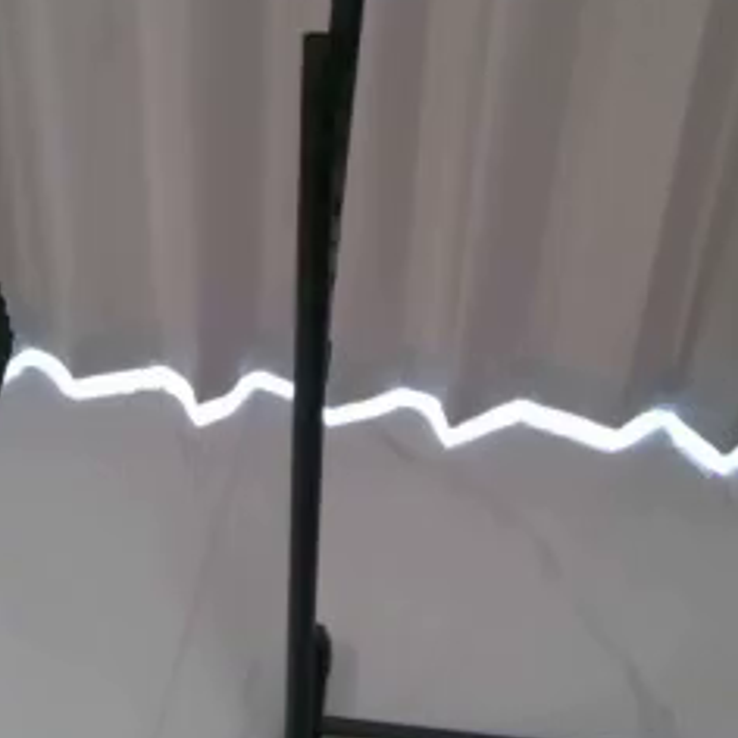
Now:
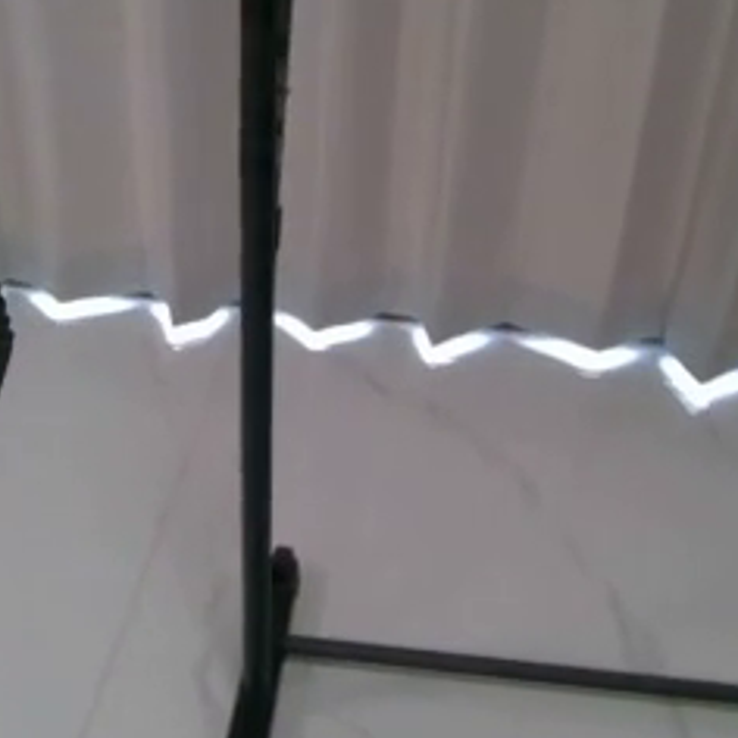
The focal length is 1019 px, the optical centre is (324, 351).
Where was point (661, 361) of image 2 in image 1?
[680, 436]
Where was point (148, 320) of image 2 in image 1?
[168, 398]
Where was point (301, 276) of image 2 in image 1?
hidden
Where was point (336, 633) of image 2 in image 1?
[369, 713]
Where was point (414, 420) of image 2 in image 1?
[436, 490]
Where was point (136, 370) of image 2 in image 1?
[160, 447]
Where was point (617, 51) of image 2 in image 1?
[635, 137]
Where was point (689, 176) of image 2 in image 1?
[703, 253]
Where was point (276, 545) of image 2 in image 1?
[317, 610]
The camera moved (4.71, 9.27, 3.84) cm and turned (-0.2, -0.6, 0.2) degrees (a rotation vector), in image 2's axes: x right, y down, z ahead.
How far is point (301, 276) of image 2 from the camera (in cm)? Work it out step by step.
In image 1: hidden, so can't triangulate
Depth by eye ≈ 143.9 cm
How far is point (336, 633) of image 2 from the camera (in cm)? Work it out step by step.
In image 1: (369, 713)
Lens distortion: small
Corrected for the turn = (369, 713) rotated by (0.2, 0.6, -0.2) degrees = (381, 709)
Disparity in y = 709 − 633 = 76 px
Pixels from centre = 709 − 351 = 358 px
Depth = (focal length × move down − pixels from centre × move ahead) / disparity = (1019 × 9.27 − 358 × 3.84) / 76 = (9446.13 − 1374.72) / 76 = 8071.41 / 76 = 106.2 cm
